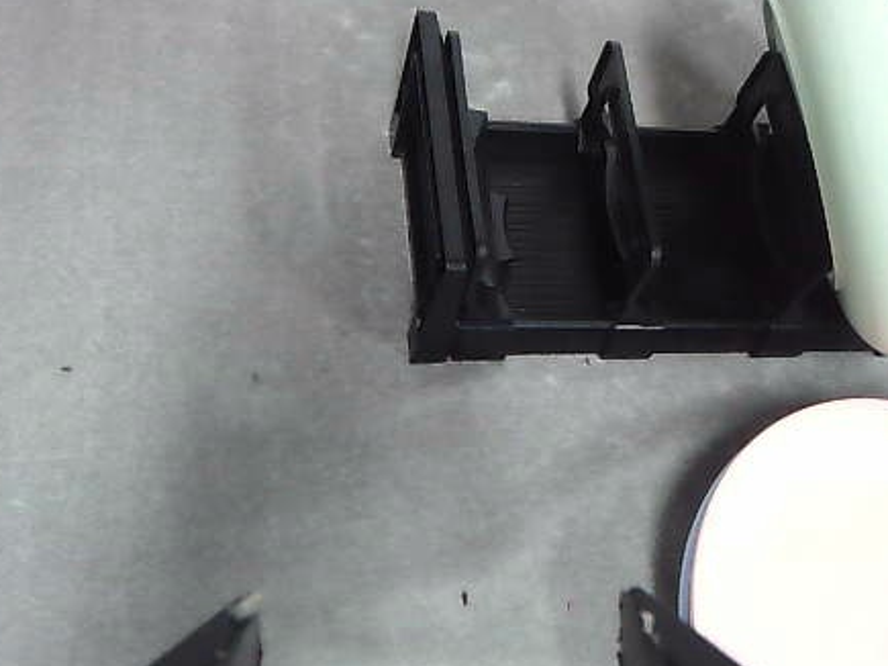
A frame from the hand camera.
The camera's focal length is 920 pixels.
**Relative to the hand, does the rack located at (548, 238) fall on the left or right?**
right

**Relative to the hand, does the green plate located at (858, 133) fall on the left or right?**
right

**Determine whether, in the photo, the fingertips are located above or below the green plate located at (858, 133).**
below

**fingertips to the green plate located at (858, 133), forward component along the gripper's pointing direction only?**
7.8 inches

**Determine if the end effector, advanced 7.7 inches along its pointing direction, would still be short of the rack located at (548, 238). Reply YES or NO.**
YES

